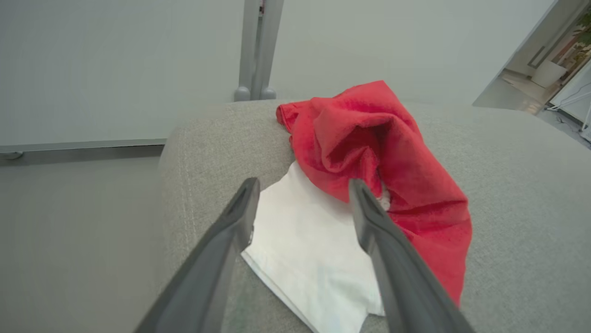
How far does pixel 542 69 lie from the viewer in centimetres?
272.6

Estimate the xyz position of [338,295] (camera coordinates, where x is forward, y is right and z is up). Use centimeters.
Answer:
(14.4, 2.8, -8.3)

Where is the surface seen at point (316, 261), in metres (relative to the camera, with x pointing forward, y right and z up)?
(0.159, 0.015, -0.067)

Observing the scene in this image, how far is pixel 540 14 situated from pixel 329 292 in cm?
119.8

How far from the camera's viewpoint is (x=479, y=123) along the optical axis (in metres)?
0.425

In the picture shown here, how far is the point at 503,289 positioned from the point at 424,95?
2.677 feet

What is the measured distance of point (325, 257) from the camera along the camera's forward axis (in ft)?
0.527

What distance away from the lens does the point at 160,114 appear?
551 millimetres

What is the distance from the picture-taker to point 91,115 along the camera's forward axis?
493 mm

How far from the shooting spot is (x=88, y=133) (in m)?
0.519

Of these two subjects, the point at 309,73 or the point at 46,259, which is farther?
the point at 309,73

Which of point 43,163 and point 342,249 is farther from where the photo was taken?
point 43,163

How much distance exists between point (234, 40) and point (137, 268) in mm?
514

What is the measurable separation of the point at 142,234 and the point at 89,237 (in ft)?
0.330

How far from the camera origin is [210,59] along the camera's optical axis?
0.505m

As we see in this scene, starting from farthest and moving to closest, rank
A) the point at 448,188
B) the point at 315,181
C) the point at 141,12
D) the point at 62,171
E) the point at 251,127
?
the point at 62,171 > the point at 141,12 > the point at 251,127 > the point at 315,181 > the point at 448,188

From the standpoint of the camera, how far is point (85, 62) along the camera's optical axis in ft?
1.382

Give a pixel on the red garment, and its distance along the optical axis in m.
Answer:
[369, 139], 0.157 m
